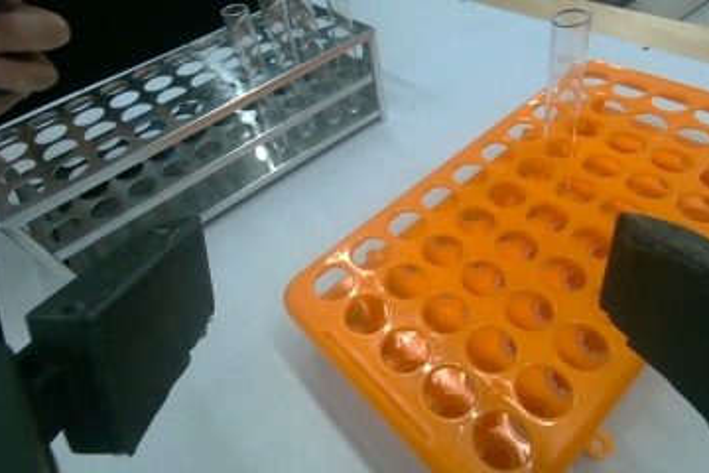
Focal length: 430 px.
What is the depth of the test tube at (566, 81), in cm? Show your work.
True size ≈ 1.4 cm
Edges: (549, 80), (582, 83)
Apparent size = √((582 - 549)² + (83 - 80)²) = 33 px
Distance from the camera = focal length × true size / apparent size = 430 × 1.4 / 33 = 18.2 cm
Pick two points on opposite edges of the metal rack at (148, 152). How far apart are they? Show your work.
True size ≈ 11.9 cm
Edges: (154, 59), (223, 209)
Apparent size = √((223 - 154)² + (209 - 59)²) = 165 px
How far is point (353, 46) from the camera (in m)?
0.288
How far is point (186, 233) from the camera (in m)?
0.084
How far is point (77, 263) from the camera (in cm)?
25.0
